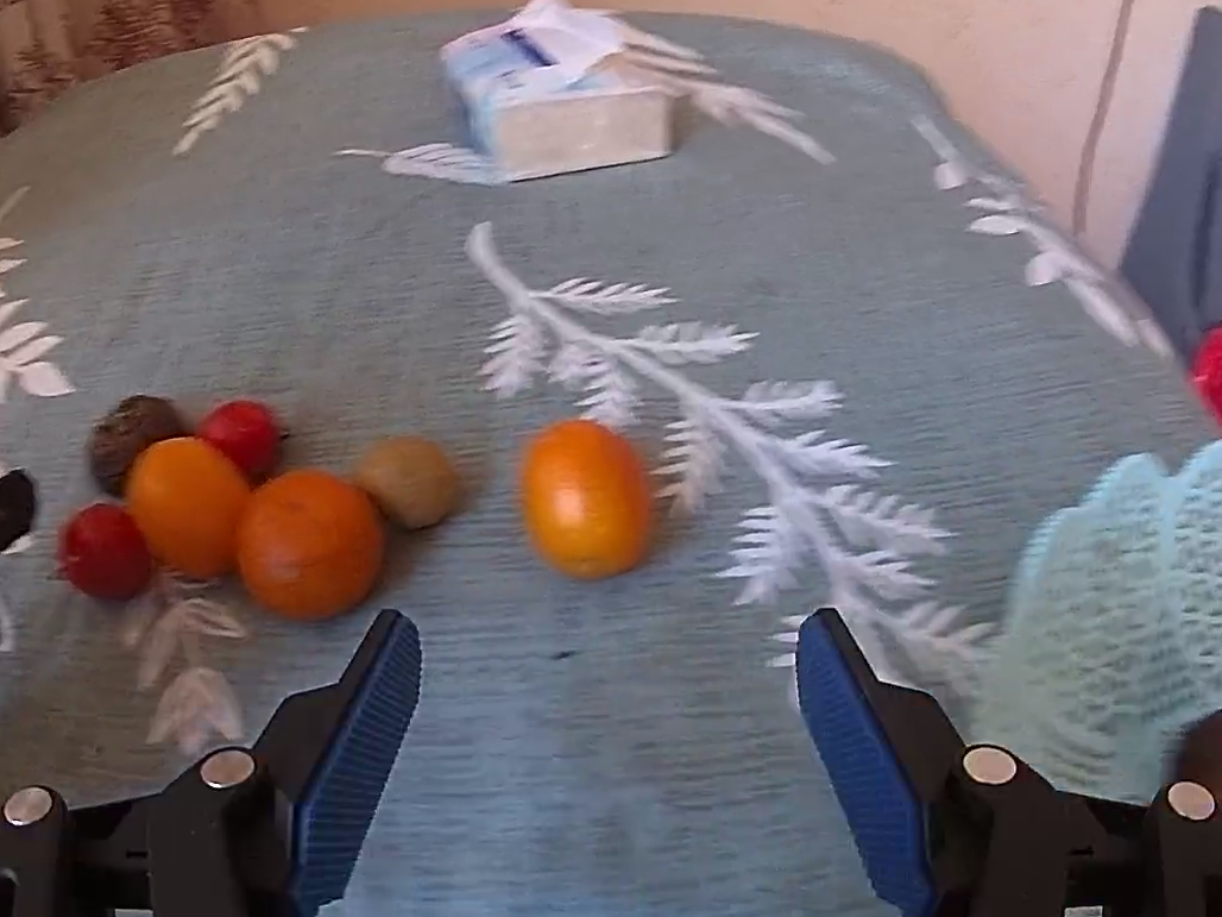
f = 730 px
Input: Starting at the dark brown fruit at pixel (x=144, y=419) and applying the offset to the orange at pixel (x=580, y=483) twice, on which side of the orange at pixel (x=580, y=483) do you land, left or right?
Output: right
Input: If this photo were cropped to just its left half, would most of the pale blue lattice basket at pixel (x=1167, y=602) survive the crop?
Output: no
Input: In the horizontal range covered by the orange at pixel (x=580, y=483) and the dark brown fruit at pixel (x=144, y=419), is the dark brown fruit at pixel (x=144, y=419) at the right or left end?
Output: left
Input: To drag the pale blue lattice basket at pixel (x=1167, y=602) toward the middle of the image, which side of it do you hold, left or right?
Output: left
